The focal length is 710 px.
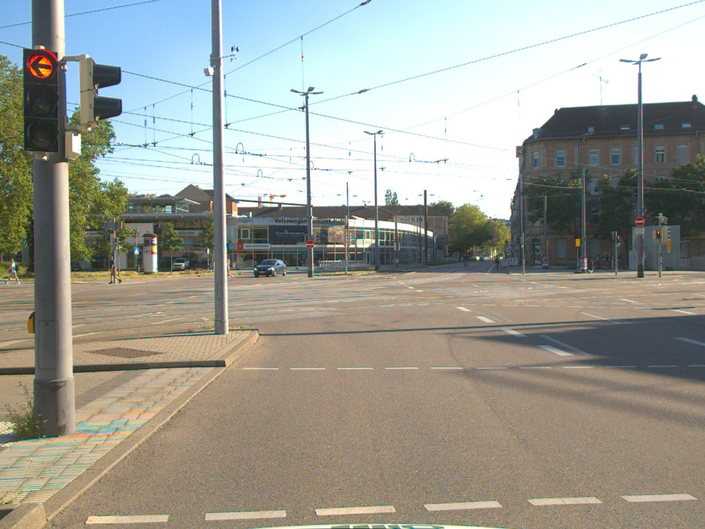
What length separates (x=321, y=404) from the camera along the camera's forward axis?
782 centimetres

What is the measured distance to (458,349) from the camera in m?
12.8

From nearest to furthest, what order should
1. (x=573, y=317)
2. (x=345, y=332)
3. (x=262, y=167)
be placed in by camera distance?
(x=345, y=332)
(x=573, y=317)
(x=262, y=167)

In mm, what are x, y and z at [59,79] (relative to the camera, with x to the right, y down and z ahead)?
(-2474, -1490, 5991)

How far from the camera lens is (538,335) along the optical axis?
1525 cm

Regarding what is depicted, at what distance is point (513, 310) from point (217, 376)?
1372 cm

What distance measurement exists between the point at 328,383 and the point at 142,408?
2.58 metres

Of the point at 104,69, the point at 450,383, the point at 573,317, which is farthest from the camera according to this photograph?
the point at 573,317

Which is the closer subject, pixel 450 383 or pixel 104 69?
pixel 104 69

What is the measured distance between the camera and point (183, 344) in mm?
11893

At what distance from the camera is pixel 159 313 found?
2039cm

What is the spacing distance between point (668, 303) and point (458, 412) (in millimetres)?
19402

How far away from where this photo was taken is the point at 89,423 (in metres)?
6.65

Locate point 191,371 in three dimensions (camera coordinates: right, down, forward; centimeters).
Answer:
(-221, 139, 975)

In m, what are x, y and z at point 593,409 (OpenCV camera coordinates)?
(2.59, 1.48, 7.66)

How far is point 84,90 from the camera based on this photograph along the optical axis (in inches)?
240

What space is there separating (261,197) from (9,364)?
1837 inches

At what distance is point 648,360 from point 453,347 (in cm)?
333

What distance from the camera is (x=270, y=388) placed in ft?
28.3

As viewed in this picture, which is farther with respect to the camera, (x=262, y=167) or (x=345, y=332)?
(x=262, y=167)

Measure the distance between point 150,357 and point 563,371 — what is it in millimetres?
6105

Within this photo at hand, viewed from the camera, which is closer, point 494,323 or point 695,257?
point 494,323

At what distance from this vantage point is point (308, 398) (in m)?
8.02
